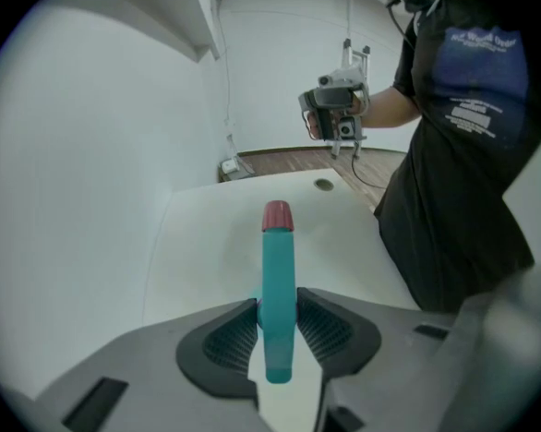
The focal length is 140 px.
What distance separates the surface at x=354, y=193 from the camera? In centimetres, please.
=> 41.8 centimeters
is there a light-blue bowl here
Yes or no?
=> no
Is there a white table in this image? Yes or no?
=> yes
